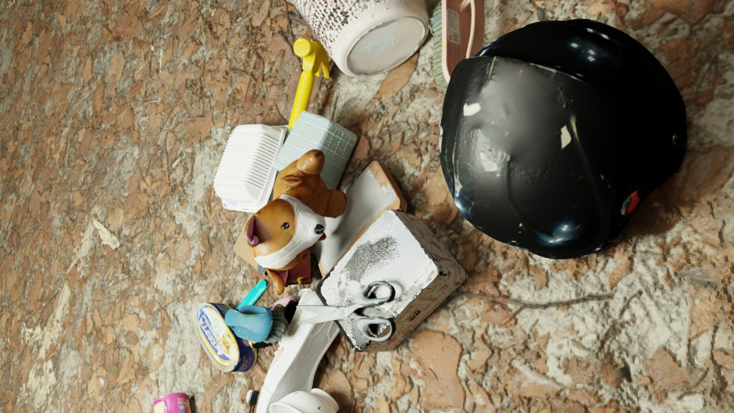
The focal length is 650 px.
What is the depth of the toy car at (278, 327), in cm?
108.7
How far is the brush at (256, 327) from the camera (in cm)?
101.0
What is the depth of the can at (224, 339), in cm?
116.4
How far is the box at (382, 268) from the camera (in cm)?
95.4
